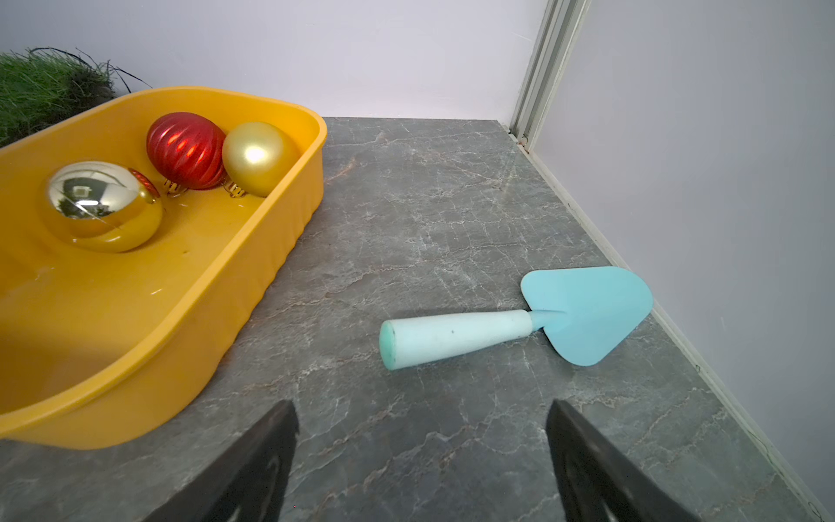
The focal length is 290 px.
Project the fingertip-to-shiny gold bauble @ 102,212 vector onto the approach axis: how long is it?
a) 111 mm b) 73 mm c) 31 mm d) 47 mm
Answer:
a
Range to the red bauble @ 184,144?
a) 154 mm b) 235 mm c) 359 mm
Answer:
b
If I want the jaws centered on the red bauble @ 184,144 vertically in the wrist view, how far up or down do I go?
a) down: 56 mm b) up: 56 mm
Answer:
b
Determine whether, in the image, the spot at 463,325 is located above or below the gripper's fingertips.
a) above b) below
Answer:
a
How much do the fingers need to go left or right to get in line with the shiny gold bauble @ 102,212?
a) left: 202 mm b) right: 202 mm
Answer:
a
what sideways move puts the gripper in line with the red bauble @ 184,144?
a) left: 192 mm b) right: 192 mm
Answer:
a
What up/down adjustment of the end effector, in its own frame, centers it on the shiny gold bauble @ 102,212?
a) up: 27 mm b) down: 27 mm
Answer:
a
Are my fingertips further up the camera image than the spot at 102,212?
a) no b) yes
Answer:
a
